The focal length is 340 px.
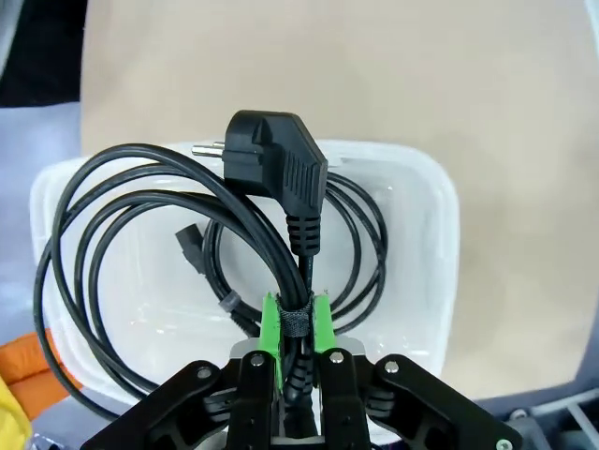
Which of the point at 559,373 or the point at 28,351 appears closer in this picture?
the point at 559,373

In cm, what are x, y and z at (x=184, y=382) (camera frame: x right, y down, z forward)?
(-3.5, 4.6, 9.3)

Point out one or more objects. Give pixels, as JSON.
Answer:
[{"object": "clear plastic bin", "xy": [427, 244]}, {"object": "coiled black power cable", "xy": [193, 244]}]

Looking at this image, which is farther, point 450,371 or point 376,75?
point 450,371

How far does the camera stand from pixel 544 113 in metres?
0.253

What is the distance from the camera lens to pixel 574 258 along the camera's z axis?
27.2 centimetres

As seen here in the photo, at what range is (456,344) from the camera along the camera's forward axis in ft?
1.016

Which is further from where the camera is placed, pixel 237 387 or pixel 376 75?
pixel 376 75

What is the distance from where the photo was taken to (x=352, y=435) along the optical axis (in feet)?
0.235

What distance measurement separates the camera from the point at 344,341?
0.375 feet

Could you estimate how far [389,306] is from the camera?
312 millimetres

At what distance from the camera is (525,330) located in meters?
0.294

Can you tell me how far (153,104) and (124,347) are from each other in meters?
0.256

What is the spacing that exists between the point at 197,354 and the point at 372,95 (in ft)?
1.000

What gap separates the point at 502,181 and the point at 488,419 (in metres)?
0.263

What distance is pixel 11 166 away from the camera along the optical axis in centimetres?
140.9

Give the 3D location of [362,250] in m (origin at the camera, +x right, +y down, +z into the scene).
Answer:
(0.057, 0.017, 0.299)

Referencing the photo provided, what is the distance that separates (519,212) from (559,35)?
0.652ft
